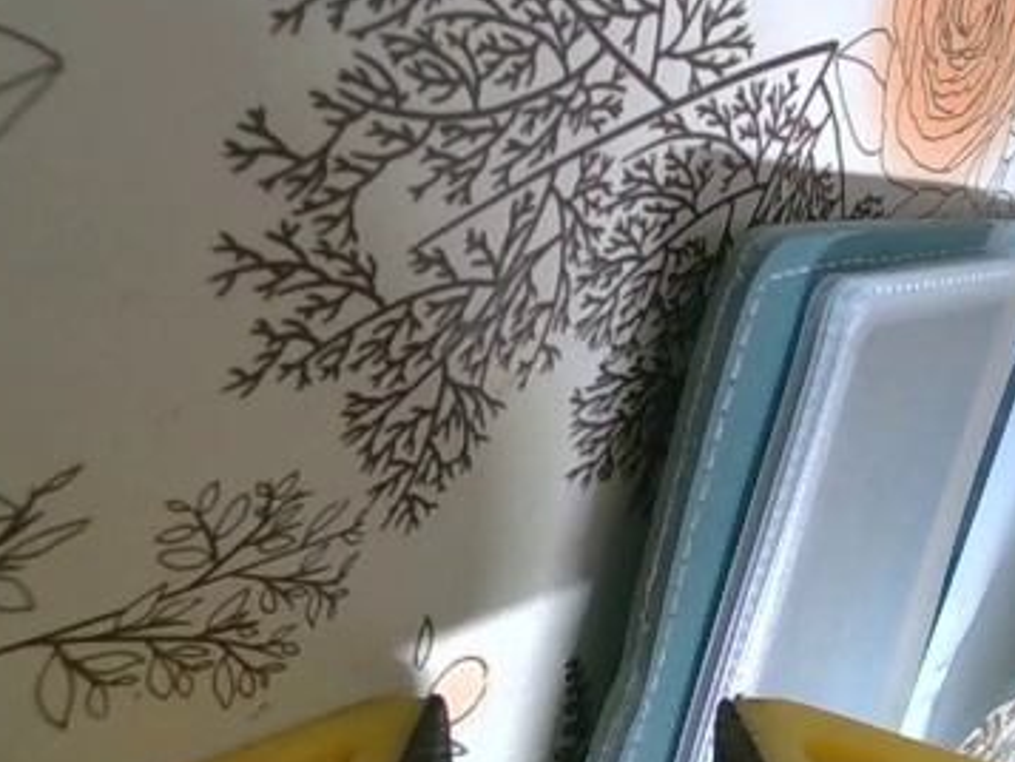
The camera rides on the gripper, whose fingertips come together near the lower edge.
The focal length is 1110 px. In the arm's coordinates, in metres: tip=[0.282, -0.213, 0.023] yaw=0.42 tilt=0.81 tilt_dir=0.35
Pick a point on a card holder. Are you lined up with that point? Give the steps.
Card holder: pixel (754, 518)
Spot straight below the gripper: (496, 682)
Error right in the picture ≈ 0.023 m
Error up in the picture ≈ 0.010 m
Picture right, in the arm's axes = (cos(yaw), sin(yaw)) = (cos(0.42), sin(0.42)) = (0.913, 0.408)
Picture up, in the arm's axes = (-sin(yaw), cos(yaw)) = (-0.408, 0.913)
Move = error right × picture right + error up × picture up = 0.023 × (0.913, 0.408) + 0.010 × (-0.408, 0.913) = (0.017, 0.019) m
New position = tip + move = (0.282, -0.213) + (0.017, 0.019) = (0.299, -0.194) m
Distance to move = √(0.017² + 0.019²) = 0.025 m
Lined up (within 0.02 m)? 0.025 ≥ 0.02, so no
